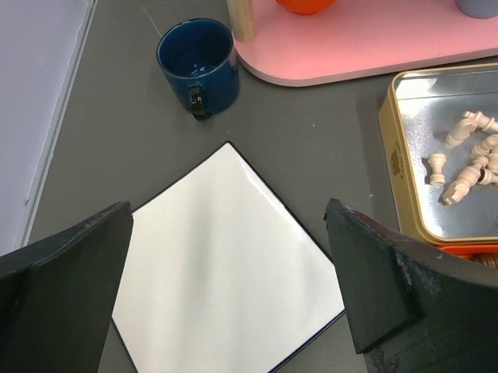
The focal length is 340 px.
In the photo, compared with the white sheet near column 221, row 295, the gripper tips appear higher.
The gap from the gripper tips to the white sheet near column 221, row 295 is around 21.7 cm.
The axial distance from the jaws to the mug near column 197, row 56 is 30.8 cm.
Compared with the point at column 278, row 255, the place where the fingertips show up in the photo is higher.
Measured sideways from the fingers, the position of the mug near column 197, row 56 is 4.0 cm left.
